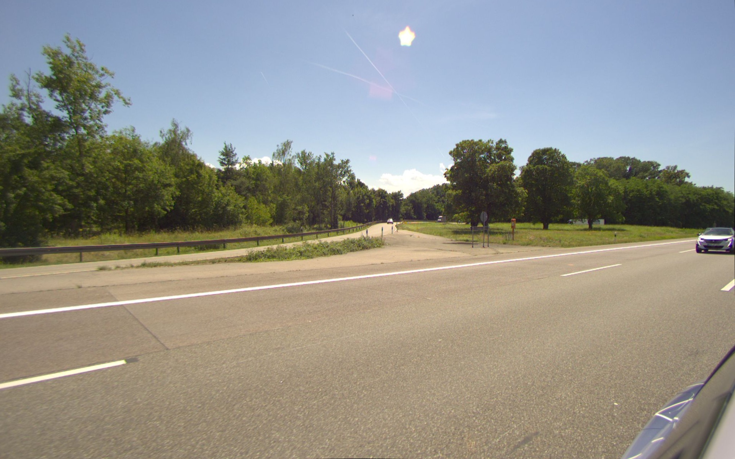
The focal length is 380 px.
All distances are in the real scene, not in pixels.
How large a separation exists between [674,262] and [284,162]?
56313 mm

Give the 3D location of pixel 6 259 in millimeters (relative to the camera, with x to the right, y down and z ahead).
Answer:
(-18038, 1676, 19231)

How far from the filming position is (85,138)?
28973 mm

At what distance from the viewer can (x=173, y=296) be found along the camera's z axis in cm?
855

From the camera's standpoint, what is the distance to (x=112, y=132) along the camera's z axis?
31.1 m

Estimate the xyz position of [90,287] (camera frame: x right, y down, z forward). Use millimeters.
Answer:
(-6616, 1462, 9226)

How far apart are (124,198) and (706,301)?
3654cm

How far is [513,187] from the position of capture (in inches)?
1997

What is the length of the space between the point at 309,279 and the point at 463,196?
42.6m

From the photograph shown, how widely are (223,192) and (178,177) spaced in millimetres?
4777

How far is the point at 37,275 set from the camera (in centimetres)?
1132

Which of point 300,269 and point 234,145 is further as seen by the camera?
point 234,145

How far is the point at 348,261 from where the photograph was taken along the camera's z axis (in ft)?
52.3

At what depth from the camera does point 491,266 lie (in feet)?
46.1

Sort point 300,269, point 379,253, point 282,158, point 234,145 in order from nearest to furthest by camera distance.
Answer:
point 300,269
point 379,253
point 234,145
point 282,158

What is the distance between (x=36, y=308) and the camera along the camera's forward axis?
6.86m

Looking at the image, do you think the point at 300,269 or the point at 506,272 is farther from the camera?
the point at 300,269

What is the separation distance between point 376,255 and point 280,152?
157 ft

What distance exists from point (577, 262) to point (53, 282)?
17.6m

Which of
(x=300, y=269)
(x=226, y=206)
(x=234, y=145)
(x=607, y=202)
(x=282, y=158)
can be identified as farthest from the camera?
(x=607, y=202)

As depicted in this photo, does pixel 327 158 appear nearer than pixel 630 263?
No

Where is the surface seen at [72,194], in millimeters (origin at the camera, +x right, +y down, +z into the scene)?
(-21128, -2157, 27628)

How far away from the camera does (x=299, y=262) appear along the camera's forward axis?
15401 millimetres
